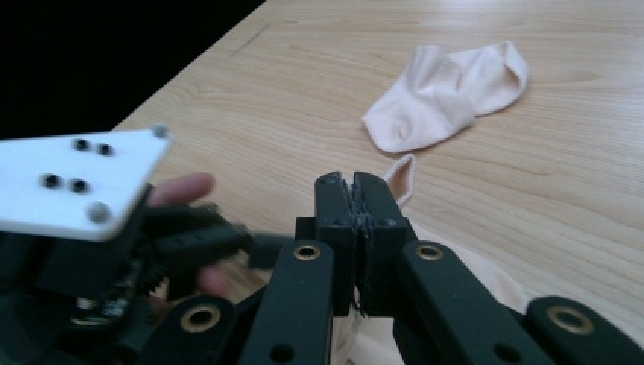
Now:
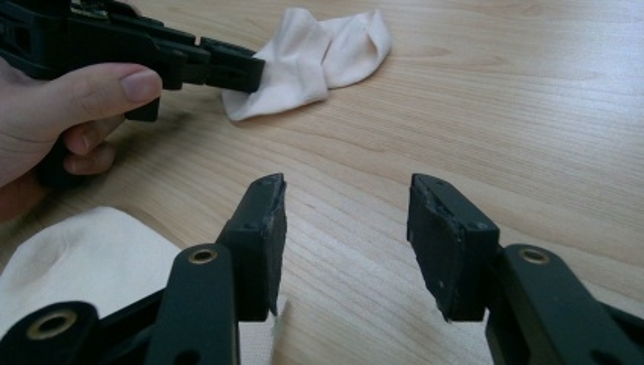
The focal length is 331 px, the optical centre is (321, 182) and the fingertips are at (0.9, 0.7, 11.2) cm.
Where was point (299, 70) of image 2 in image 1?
[439, 101]
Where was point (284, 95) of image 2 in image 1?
[433, 126]
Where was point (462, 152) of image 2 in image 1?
[639, 175]
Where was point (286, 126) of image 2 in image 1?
[438, 152]
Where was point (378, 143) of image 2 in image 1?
[541, 167]
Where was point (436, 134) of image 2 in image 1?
[604, 158]
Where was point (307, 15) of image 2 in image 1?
[439, 51]
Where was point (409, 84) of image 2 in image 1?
[560, 109]
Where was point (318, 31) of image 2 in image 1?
[449, 64]
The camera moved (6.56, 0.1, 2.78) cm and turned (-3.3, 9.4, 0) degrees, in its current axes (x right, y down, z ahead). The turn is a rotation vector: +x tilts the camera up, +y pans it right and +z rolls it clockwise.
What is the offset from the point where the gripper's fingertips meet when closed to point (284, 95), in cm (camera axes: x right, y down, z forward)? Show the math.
Match in image 1: (433, 126)
Lens distortion: small
Corrected for the turn = (433, 126) rotated by (3.3, -9.4, 0) degrees = (376, 109)
Disparity in x = 376 − 284 = 92 px
Pixels from centre = 376 − 321 = 55 px
Depth = (focal length × move right − pixels from centre × move ahead) ÷ disparity = (331 × 6.56 − 55 × 2.78) ÷ 92 = (2171.36 − 152.9) ÷ 92 = 2018.46 ÷ 92 = 21.9 cm
Right of the camera = (x − centre x) × depth ÷ focal length = (284 − 321) × 21.9 ÷ 331 = -2.4 cm
Down from the camera = (y − centre y) × depth ÷ focal length = (95 − 182) × 21.9 ÷ 331 = -5.8 cm
From the fingertips = (right, down, depth) − fingertips = (-2.4, -5.8, 21.9) − (0.9, 0.7, 11.2) = (-3.3, -6.5, 10.7) cm
Between the fingers? no
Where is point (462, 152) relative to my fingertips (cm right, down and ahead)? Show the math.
Match in image 1: (639, 175)
Lens distortion: small
Corrected for the turn = (639, 175) rotated by (3.3, -9.4, 0) degrees = (549, 158)
Disparity in x = 549 − 462 = 87 px
Pixels from centre = 549 − 321 = 228 px
Depth = (focal length × move right − pixels from centre × move ahead) ÷ disparity = (331 × 6.56 − 228 × 2.78) ÷ 87 = (2171.36 − 633.84) ÷ 87 = 1537.52 ÷ 87 = 17.7 cm
Right of the camera = (x − centre x) × depth ÷ focal length = (462 − 321) × 17.7 ÷ 331 = 7.5 cm
Down from the camera = (y − centre y) × depth ÷ focal length = (152 − 182) × 17.7 ÷ 331 = -1.6 cm
From the fingertips = (right, down, depth) − fingertips = (7.5, -1.6, 17.7) − (0.9, 0.7, 11.2) = (6.6, -2.3, 6.5) cm
Between the fingers? no
